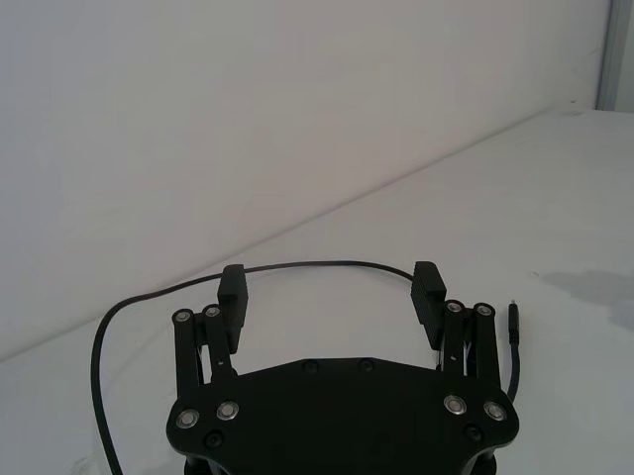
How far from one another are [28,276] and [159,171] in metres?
0.151

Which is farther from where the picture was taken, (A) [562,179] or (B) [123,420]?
(A) [562,179]

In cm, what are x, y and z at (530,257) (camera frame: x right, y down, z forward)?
(19.7, 1.7, 35.5)

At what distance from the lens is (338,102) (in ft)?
1.517

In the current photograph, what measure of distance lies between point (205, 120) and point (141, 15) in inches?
3.96

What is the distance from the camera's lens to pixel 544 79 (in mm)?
658

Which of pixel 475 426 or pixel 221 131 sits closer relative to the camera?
pixel 475 426

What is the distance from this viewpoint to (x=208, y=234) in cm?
43.2

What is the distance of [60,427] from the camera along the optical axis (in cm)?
29.2

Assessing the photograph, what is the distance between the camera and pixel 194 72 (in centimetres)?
36.5

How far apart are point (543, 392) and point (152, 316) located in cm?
34.8

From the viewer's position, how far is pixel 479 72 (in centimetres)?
57.6

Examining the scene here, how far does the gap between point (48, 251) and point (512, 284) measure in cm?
41.5

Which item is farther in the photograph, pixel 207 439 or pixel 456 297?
pixel 456 297

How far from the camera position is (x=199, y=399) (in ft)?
0.344

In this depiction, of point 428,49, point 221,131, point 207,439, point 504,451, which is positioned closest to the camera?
point 207,439

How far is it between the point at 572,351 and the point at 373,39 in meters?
0.383

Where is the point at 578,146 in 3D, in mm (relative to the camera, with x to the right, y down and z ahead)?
(351, -123, 517)

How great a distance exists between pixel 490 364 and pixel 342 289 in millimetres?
258

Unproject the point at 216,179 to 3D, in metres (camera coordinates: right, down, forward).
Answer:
(-0.106, -0.063, 0.415)

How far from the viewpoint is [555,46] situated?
643mm

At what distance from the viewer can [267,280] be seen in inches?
16.25

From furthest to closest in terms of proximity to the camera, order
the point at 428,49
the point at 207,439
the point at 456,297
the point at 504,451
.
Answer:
the point at 428,49 → the point at 456,297 → the point at 504,451 → the point at 207,439
